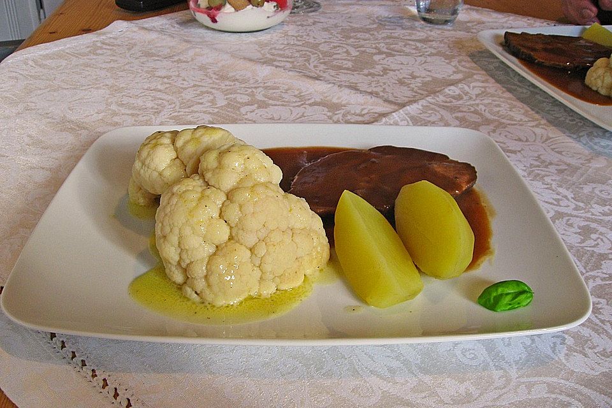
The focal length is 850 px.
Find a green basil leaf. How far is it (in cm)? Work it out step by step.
Pixel: (506, 296)
Edges: (478, 299), (533, 292)
Span in pixels = sqrt((533 - 478)^2 + (299 - 292)^2) = 55 px
True span: about 2.8 cm
Distance from the camera = focal length * true span / span in pixels = 850 * 2.8 / 55 = 43.3 cm
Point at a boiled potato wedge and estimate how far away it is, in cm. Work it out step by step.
Pixel: (373, 254)
Edges: (341, 196), (400, 301)
Span in pixels = sqrt((400 - 341)^2 + (301 - 196)^2) = 120 px
True span: about 6.4 cm
Distance from the camera = focal length * true span / span in pixels = 850 * 6.4 / 120 = 45.3 cm
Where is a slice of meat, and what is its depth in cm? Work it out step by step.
Pixel: (377, 176)
Edges: (292, 184), (473, 167)
Span in pixels = sqrt((473 - 292)^2 + (184 - 167)^2) = 182 px
True span: about 11.3 cm
Distance from the camera = focal length * true span / span in pixels = 850 * 11.3 / 182 = 52.8 cm
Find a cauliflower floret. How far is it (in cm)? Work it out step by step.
Pixel: (237, 240)
Edges: (155, 233), (329, 248)
Span in pixels = sqrt((329 - 155)^2 + (248 - 233)^2) = 175 px
True span: about 9.2 cm
Distance from the camera = focal length * true span / span in pixels = 850 * 9.2 / 175 = 44.7 cm
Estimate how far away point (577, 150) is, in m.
0.625
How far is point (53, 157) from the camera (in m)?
0.610
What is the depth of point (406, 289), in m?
0.440
